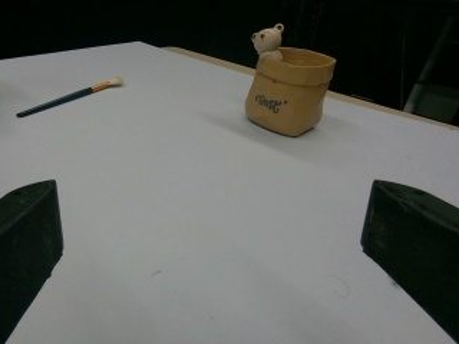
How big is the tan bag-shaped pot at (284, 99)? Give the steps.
Physical span: about 7.4 cm
Edge pixels: (253, 79), (322, 100)
Apparent span = sqrt((322 - 253)^2 + (100 - 79)^2) = 72 px
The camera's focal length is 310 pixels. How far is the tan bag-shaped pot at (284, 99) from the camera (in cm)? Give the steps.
Depth = focal length * physical span / apparent span = 310 * 7.4 / 72 = 31.9 cm
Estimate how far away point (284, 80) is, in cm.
31.0
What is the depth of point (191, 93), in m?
0.443
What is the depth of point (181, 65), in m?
0.560
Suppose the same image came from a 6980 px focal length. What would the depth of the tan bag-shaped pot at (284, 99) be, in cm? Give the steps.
Depth = focal length * physical span / apparent span = 6980 * 7.4 / 72 = 717.4 cm
